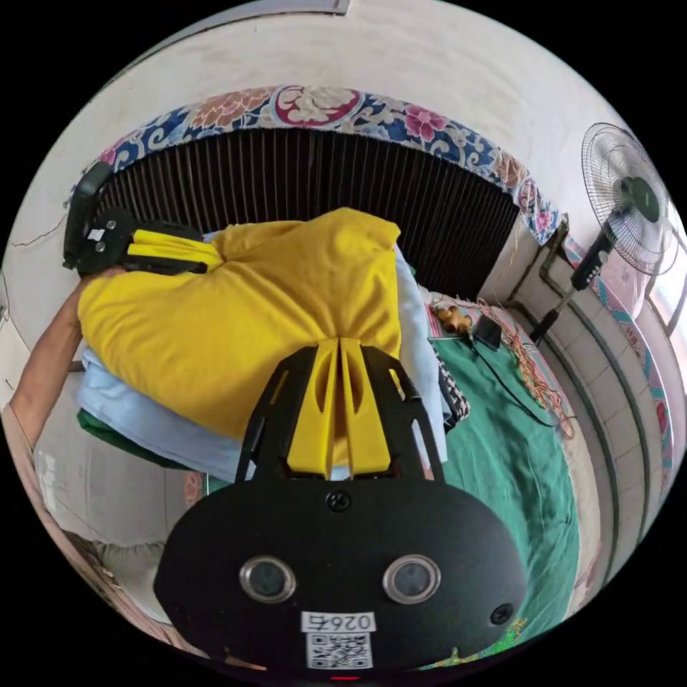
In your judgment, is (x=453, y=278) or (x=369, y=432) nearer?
(x=369, y=432)

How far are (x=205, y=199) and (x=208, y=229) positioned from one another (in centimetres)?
8.6

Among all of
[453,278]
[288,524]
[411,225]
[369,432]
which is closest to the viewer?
[288,524]

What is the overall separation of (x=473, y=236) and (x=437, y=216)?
0.18 metres

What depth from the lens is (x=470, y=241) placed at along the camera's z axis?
1.895 ft

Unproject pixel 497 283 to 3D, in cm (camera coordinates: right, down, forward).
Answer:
(83.2, -37.0, 88.6)

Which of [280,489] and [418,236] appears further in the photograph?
[418,236]

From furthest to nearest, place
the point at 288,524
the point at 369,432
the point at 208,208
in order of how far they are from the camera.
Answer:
the point at 208,208 → the point at 369,432 → the point at 288,524

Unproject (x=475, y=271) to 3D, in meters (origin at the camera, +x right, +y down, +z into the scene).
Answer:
(0.531, -0.322, 0.687)

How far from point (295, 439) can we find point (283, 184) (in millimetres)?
563

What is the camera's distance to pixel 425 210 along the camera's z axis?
48.7 centimetres

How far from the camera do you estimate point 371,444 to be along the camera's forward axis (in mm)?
66

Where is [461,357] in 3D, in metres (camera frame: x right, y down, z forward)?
(0.363, 0.021, 0.568)

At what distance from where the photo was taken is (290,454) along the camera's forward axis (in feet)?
0.21

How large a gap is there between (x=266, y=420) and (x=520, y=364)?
861 mm

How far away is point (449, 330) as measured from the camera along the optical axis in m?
0.61

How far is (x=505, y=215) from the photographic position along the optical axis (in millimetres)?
487

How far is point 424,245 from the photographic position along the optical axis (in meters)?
0.58

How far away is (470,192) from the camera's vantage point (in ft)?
1.42

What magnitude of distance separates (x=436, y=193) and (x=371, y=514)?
68.7 cm

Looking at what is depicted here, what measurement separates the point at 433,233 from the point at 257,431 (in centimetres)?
70.3

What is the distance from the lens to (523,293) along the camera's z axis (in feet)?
3.26

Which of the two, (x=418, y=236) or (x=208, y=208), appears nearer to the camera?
(x=208, y=208)
